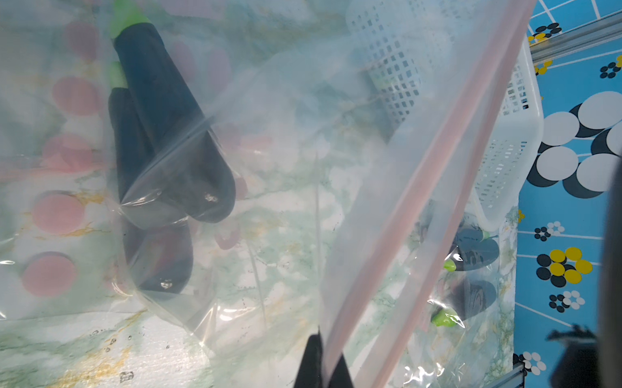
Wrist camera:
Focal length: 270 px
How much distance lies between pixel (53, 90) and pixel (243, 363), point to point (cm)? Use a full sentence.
The distance from pixel (53, 90) to pixel (243, 363) is 26.9 cm.
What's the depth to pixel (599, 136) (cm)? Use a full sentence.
Measured from the camera, pixel (599, 136) is 59.6 cm away.
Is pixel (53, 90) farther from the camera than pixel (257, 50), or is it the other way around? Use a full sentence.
Of pixel (53, 90) and pixel (257, 50), the more remote from the camera is pixel (257, 50).
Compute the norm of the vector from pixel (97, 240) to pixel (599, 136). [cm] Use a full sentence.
The segment joining pixel (97, 240) and pixel (599, 136) has a length of 91.4 cm.
